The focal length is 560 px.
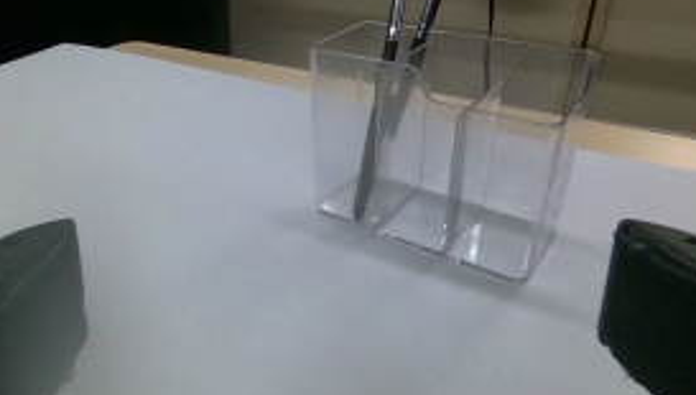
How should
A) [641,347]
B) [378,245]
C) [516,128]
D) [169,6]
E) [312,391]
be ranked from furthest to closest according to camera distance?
[169,6]
[378,245]
[516,128]
[312,391]
[641,347]

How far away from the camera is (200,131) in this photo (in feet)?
1.419

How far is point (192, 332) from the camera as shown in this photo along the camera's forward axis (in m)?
0.249

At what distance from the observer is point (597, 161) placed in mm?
385

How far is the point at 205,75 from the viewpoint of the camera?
542 mm

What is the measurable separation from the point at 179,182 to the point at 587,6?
128.2 centimetres

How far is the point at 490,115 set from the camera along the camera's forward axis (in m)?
0.249

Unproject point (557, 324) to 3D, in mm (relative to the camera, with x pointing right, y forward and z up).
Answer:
(93, 258, -57)

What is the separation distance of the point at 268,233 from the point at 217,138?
0.441 ft

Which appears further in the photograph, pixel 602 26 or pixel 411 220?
pixel 602 26

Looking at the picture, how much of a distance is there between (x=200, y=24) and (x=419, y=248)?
1276 millimetres

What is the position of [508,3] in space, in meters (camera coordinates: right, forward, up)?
(0.396, 1.429, 0.484)

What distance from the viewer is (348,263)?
294 mm

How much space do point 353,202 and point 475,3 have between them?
4.223 ft

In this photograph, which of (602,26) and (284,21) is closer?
(602,26)

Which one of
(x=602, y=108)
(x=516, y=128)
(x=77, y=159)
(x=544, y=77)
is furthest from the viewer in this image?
(x=602, y=108)

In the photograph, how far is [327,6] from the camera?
5.405 ft

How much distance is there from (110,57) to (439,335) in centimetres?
51.0

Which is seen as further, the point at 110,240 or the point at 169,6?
the point at 169,6

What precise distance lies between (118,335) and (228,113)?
25.4 cm

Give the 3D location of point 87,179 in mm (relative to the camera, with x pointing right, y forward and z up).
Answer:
(-180, 367, 12)

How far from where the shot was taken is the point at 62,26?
3.700 ft

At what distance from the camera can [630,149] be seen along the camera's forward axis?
17.75 inches
